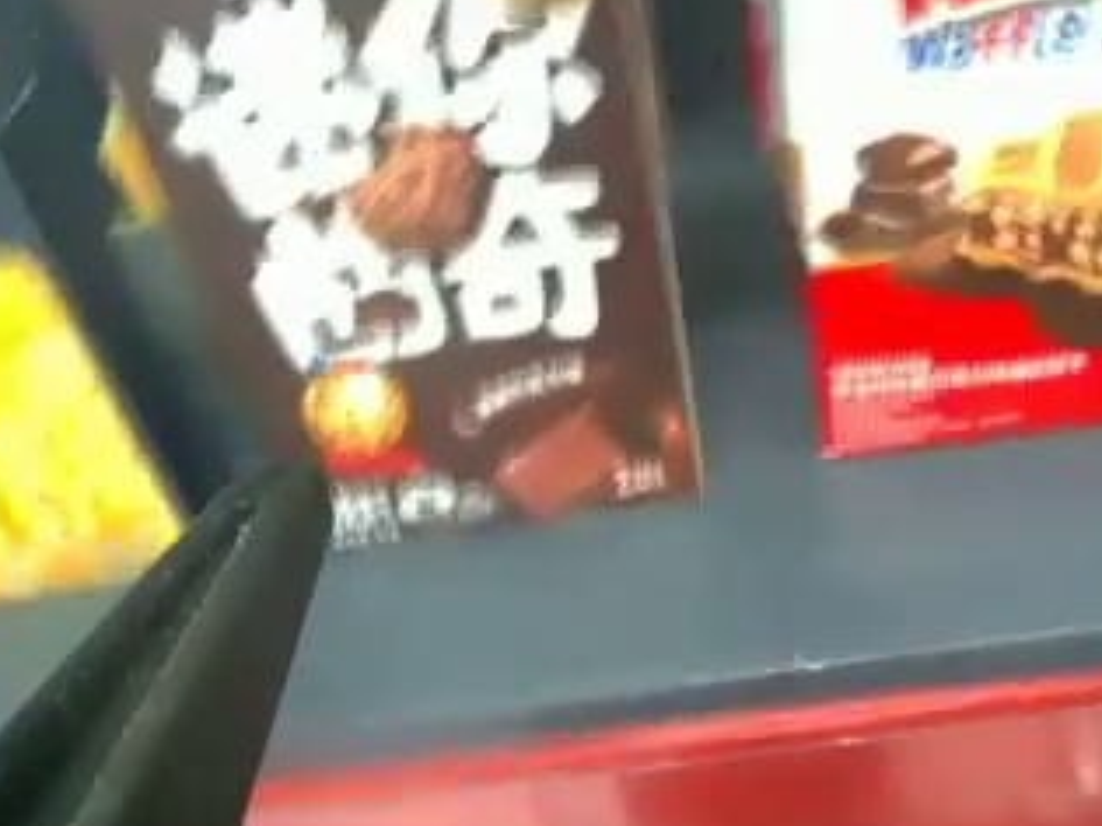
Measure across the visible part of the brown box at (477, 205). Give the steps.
Physical size ≈ 9.1 cm
Endpoints: (181, 240), (664, 184)
Size in pixels = √((664 - 181)² + (240 - 184)²) = 486 px
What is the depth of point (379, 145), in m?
0.20
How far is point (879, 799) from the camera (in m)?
0.22
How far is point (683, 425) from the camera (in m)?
0.25
